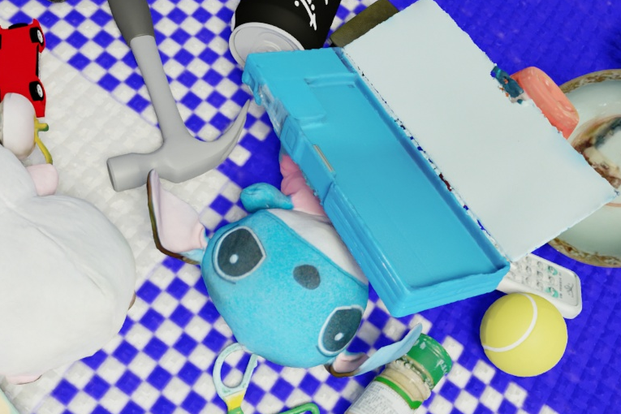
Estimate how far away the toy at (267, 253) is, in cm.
55.9
